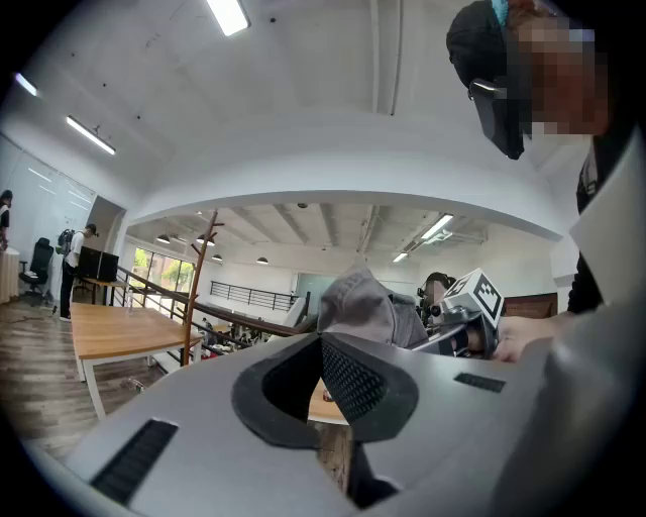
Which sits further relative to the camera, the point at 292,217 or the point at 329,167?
the point at 292,217

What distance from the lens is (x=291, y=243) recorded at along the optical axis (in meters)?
6.191

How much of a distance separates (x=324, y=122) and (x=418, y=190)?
1208 mm

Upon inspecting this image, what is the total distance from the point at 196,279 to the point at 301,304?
535.7 cm

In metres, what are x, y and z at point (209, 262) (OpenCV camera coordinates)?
(-5.258, 0.097, 6.418)

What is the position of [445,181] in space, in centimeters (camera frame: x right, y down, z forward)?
(108.6, -67.9, 101.2)

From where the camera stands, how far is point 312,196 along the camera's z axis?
4.171 ft

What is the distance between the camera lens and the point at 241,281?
6258 millimetres

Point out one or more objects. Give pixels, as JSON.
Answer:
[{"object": "railing", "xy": [241, 320]}, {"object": "wooden counter", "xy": [122, 328]}]

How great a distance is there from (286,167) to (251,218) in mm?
3978

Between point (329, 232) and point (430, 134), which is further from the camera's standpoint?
point (329, 232)

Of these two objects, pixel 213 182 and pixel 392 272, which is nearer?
pixel 213 182

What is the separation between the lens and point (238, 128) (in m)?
1.572

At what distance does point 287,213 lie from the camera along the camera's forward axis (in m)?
4.432

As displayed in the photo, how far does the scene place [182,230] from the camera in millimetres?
4828

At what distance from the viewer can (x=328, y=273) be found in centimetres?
594.8

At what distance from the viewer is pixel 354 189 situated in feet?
3.701

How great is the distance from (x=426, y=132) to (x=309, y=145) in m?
1.230
